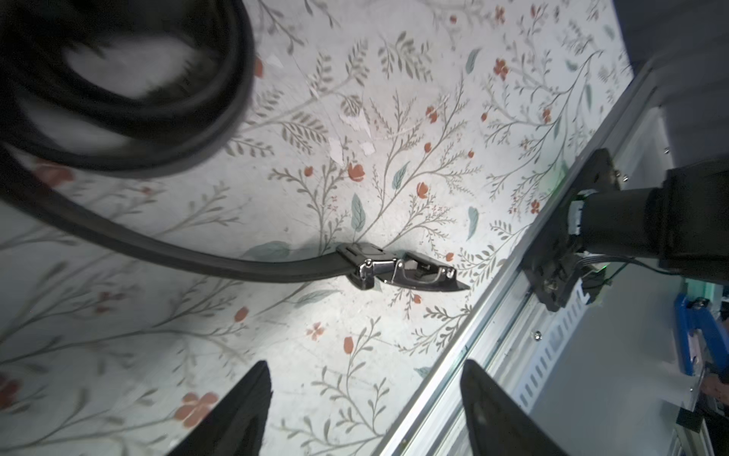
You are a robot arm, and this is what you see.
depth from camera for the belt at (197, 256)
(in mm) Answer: 132
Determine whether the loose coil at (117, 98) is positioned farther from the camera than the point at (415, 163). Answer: no
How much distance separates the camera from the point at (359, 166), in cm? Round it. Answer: 17
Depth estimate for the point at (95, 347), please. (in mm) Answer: 116
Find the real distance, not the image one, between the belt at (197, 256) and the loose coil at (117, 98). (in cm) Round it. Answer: 8
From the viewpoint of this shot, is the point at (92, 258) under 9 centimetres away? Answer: no
